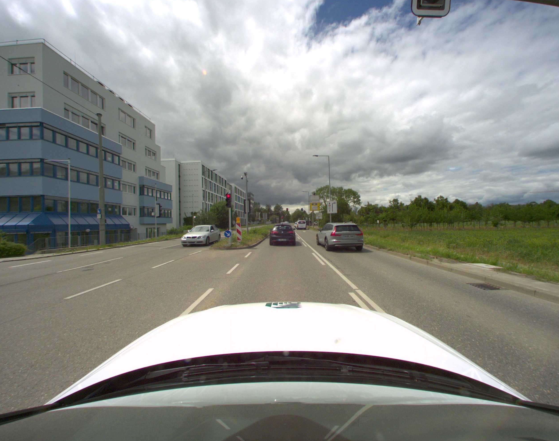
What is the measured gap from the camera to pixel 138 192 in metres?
36.8

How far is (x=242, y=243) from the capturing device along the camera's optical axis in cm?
1279

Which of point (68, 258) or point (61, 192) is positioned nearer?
point (68, 258)

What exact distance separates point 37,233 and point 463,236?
40.2 m

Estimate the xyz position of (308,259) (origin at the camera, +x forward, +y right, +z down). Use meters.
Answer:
(8.74, 1.18, 1.56)

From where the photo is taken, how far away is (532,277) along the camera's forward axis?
16.2 feet

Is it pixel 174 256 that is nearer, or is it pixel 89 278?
pixel 89 278

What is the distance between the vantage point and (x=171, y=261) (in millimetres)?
8889

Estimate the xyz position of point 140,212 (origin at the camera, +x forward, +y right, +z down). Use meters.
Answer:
(37.02, -23.81, -1.28)

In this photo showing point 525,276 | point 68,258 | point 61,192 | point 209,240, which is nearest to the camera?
point 525,276

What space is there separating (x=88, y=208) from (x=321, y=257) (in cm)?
3114

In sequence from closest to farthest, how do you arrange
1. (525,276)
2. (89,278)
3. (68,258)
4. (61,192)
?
(525,276), (89,278), (68,258), (61,192)

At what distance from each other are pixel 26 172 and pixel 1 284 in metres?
30.4

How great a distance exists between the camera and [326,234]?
11.4m

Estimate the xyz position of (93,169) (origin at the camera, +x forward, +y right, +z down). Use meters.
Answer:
(27.59, -23.68, -6.38)

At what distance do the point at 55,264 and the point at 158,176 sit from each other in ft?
124

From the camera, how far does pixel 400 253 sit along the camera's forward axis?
351 inches

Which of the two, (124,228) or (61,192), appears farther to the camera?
(124,228)

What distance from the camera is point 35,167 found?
72.0 ft

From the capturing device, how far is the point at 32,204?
26292mm

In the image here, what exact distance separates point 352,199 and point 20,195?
6195cm

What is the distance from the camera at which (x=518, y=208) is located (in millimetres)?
37883

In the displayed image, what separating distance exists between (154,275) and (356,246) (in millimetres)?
8979
